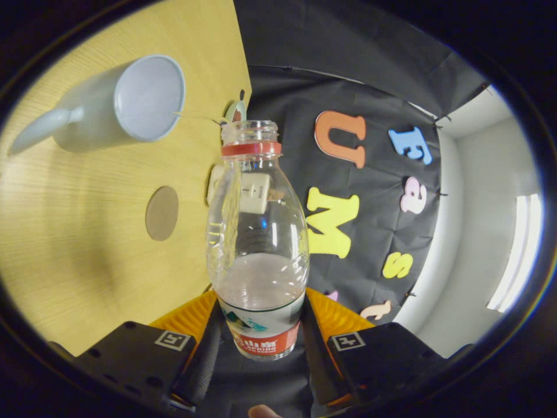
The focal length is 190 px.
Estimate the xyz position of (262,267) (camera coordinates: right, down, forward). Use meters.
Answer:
(-0.008, 0.034, 0.092)

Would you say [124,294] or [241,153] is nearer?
[241,153]

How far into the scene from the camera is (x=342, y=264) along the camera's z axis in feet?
2.916

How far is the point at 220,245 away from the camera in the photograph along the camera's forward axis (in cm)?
9.4

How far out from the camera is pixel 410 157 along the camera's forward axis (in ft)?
3.191

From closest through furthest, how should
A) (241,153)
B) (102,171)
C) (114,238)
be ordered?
1. (241,153)
2. (102,171)
3. (114,238)

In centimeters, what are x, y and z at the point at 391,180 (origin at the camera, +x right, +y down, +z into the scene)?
(65.0, -18.8, 94.1)

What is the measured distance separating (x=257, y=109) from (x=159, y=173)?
708 millimetres

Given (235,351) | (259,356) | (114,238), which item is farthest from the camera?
(235,351)

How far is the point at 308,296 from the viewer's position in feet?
0.394

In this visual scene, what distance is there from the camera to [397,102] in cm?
87.7

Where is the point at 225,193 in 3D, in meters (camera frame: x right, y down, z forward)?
(-0.027, -0.010, 0.094)

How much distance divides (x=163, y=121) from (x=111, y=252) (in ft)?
0.618

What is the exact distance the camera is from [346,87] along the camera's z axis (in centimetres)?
82.9

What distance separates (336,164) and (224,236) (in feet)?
2.839

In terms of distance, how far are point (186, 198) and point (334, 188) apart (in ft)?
2.223

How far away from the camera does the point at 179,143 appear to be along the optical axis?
0.293 metres

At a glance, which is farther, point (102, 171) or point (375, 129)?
point (375, 129)

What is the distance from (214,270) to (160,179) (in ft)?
0.786

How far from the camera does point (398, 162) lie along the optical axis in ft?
3.117

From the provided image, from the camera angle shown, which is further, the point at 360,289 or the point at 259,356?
the point at 360,289

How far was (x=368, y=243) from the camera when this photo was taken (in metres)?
0.920

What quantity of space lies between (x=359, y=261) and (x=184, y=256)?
33.90 inches
